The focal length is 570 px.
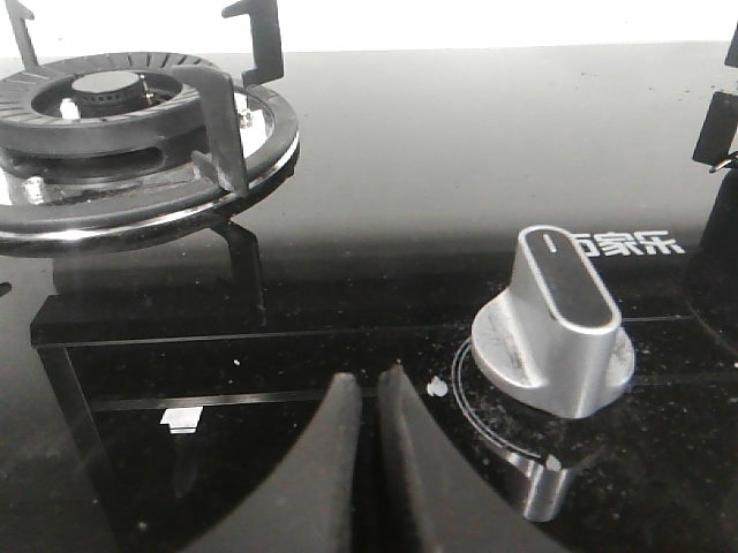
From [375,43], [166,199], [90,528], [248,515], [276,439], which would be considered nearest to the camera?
[248,515]

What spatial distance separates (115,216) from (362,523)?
0.565 ft

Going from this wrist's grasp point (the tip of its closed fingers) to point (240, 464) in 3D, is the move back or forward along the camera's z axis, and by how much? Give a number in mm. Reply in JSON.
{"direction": "forward", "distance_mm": 33}

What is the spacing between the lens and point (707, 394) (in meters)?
0.167

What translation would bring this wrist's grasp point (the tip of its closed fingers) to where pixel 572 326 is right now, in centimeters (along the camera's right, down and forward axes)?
(4.8, -1.6, 1.6)

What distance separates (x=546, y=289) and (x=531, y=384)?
25mm

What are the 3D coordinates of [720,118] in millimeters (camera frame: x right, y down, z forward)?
(209, -81, 341)

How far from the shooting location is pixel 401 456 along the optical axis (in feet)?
0.269

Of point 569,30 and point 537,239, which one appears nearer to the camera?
point 537,239

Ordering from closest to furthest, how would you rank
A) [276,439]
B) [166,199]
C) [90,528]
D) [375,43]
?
[90,528]
[276,439]
[166,199]
[375,43]

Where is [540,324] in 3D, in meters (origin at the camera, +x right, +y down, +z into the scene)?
(0.043, 0.018, 0.144)

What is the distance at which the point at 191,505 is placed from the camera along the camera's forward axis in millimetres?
139

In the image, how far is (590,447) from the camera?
151 millimetres

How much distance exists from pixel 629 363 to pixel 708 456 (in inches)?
1.21

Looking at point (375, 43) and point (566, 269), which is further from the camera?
point (375, 43)

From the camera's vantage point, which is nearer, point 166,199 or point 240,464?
point 240,464

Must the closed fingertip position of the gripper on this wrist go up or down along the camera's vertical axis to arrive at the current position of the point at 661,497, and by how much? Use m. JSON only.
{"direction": "down", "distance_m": 0.026}

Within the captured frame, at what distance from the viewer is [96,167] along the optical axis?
26.2cm

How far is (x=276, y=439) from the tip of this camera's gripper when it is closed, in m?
0.050

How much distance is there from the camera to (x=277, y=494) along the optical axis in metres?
0.071

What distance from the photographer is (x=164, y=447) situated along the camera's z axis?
155mm

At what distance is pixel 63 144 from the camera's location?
0.253 m

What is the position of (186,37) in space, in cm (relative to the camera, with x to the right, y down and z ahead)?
(-16.9, -19.9, 52.8)

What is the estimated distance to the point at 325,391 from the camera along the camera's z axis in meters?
0.169

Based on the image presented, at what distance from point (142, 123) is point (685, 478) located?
9.58 inches

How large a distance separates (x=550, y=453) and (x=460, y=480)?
0.084 m

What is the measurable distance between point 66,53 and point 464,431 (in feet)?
1.676
